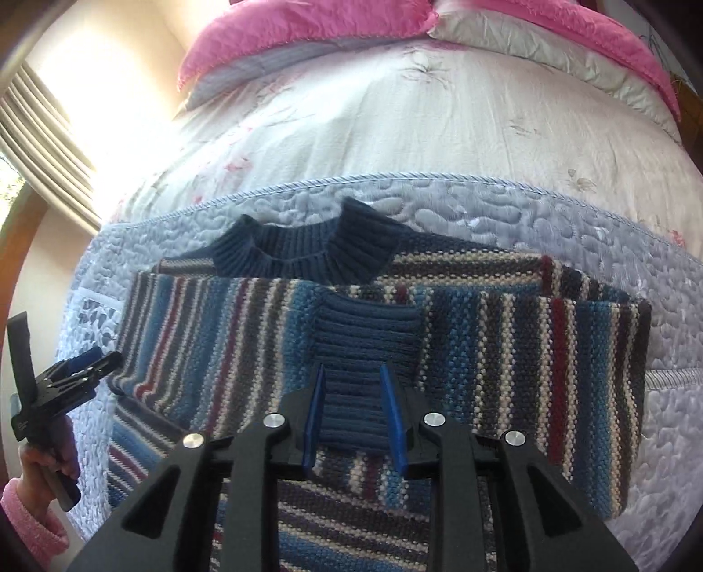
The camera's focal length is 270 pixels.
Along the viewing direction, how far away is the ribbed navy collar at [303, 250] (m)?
Roughly 0.228 meters

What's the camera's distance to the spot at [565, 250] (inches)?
Roughly 6.3 inches

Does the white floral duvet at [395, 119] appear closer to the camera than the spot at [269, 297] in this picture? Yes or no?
No

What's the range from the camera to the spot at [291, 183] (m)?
Roughly 0.265 meters

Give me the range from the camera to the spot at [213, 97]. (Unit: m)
Roughly 0.485 meters

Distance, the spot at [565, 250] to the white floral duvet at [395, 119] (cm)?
Roughly 22.9 centimeters

